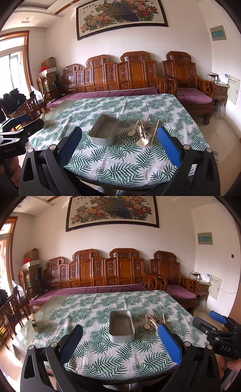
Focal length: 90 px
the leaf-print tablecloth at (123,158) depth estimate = 0.34 m
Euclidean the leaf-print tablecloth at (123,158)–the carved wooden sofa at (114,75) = 1.45 m
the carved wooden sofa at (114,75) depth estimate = 1.60 m
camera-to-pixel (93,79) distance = 1.70 m
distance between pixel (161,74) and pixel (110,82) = 0.92 m
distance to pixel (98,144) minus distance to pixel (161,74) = -1.06 m
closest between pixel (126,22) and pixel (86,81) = pixel (126,22)
